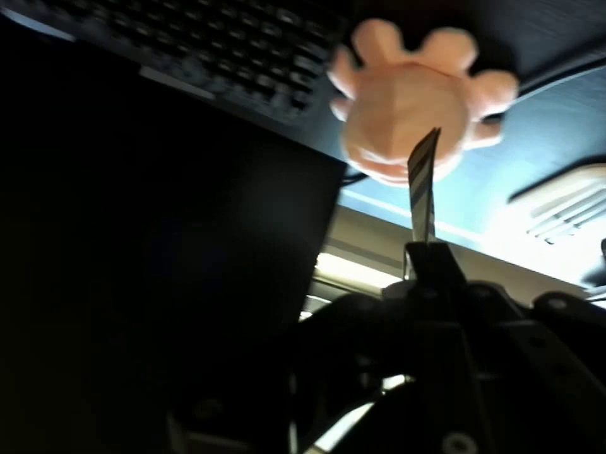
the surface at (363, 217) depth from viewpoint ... 29.7 inches.
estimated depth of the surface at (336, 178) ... 15.8 inches.
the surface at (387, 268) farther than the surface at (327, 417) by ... 24.4 inches.
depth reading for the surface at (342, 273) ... 30.6 inches.
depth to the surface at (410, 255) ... 6.1 inches.
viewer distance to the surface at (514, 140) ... 17.8 inches.
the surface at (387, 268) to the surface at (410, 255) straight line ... 23.1 inches.
